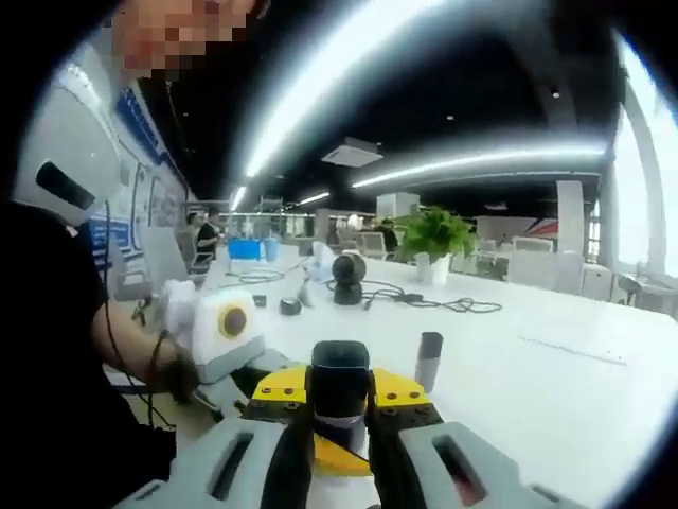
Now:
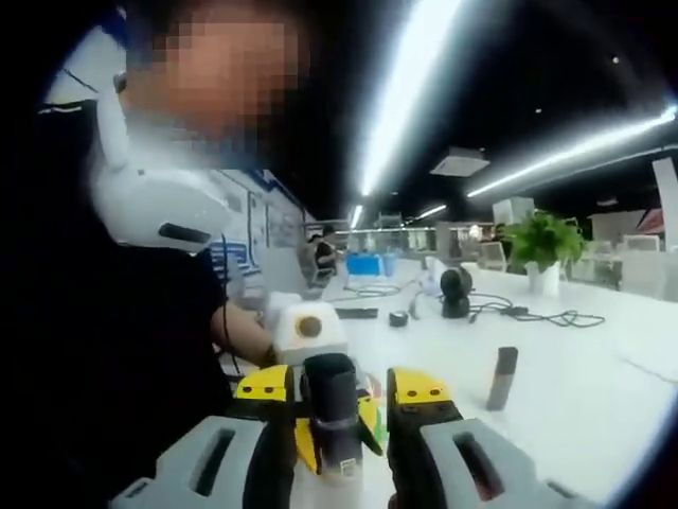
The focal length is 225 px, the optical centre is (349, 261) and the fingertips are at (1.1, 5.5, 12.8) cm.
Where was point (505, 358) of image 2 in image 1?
[429, 343]
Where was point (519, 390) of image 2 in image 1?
[439, 371]
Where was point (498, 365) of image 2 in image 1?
[422, 349]
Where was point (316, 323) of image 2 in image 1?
[240, 316]
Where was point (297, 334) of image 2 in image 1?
[220, 331]
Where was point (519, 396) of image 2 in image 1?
[444, 377]
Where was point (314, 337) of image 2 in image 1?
[238, 334]
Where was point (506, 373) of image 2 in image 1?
[432, 357]
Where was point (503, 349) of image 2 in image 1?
[426, 334]
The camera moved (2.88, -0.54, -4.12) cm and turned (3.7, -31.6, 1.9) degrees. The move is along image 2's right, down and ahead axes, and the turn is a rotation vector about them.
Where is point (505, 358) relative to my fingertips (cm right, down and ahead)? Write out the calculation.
Same point in image 1: (429, 343)
Lens distortion: too large to triangulate
Estimated depth ≈ 18.3 cm
Right of the camera ≈ 17.0 cm
Down from the camera ≈ 10.6 cm
From the fingertips = (right, down, depth) − fingertips = (17.0, 10.6, 18.3) − (1.1, 5.5, 12.8) = (15.9, 5.1, 5.5) cm
If I closed now, would that point be between the fingertips? no
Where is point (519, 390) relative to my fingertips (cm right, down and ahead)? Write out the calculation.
Same point in image 1: (439, 371)
Lens distortion: too large to triangulate
Estimated depth ≈ 19.9 cm
Right of the camera ≈ 23.1 cm
Down from the camera ≈ 17.6 cm
From the fingertips = (right, down, depth) − fingertips = (23.1, 17.6, 19.9) − (1.1, 5.5, 12.8) = (22.0, 12.1, 7.1) cm
If I closed now, would that point be between the fingertips? no
